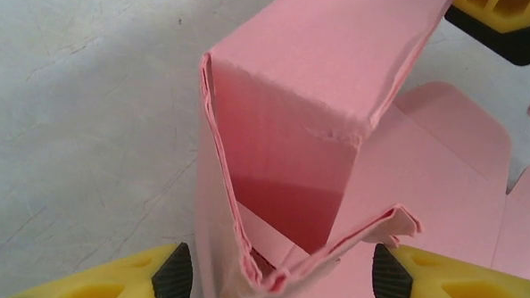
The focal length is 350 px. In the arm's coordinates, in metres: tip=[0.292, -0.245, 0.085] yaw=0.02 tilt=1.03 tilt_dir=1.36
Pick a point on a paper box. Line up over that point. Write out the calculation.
Paper box: at (302, 94)
Where the gripper would land: (224, 291)
Offset right in the picture ≈ -0.012 m, ignoring height (the point only appears right of the landing spot because of the viewpoint)
Offset up in the picture ≈ 0.023 m
Picture right, in the arm's axes = (cos(yaw), sin(yaw)) = (cos(0.02), sin(0.02)) = (1.000, 0.020)
Picture up, in the arm's axes = (-sin(yaw), cos(yaw)) = (-0.020, 1.000)
Move = offset right × picture right + offset up × picture up = -0.012 × (1.000, 0.020) + 0.023 × (-0.020, 1.000) = (-0.012, 0.023) m
Target = tip + move = (0.292, -0.245) + (-0.012, 0.023) = (0.280, -0.222) m
Length of the move = √((-0.012)² + 0.023²) = 0.026 m
Already lined up (within 0.02 m)? 0.026 ≥ 0.02, so no
